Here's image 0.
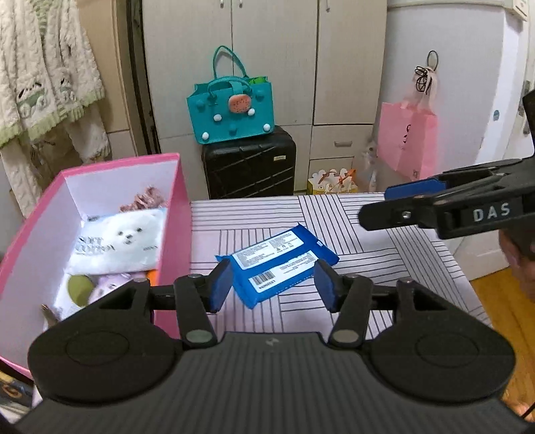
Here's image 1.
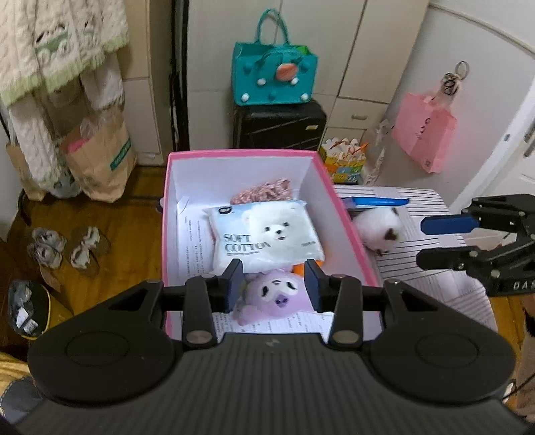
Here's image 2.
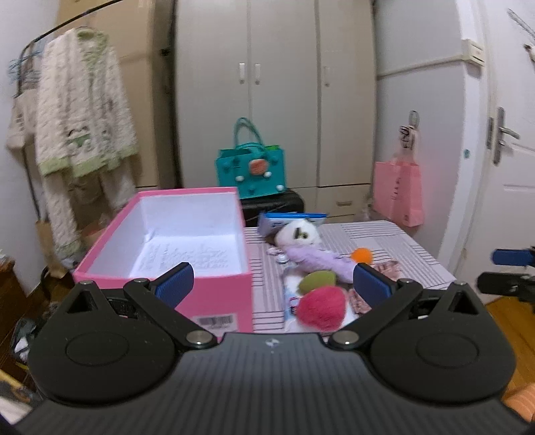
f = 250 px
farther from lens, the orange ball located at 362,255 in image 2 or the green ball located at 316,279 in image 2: The orange ball.
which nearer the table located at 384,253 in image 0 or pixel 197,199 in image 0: The table located at 384,253 in image 0.
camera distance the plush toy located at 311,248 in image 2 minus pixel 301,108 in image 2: -33.0 in.
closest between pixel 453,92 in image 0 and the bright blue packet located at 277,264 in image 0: The bright blue packet located at 277,264 in image 0.
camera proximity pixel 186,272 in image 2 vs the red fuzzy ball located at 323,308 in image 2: Pixel 186,272 in image 2.
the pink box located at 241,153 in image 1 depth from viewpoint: 13.0 in.
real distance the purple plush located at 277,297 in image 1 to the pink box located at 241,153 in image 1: 7.5 in.
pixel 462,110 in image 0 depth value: 23.4 in.
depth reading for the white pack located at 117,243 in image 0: 10.2 in.
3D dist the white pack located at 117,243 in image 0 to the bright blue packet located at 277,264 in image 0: 7.8 in.
